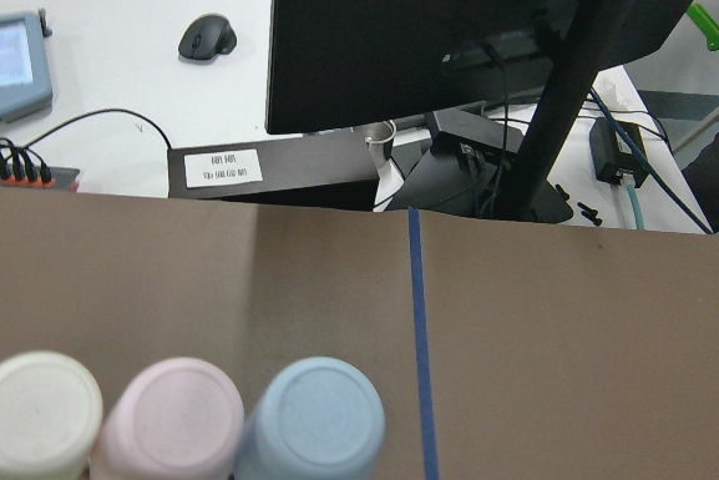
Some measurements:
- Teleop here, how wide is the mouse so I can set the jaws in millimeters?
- Approx. 86 mm
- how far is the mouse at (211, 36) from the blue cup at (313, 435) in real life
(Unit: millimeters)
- Approx. 711 mm
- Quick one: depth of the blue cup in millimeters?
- Approx. 257 mm
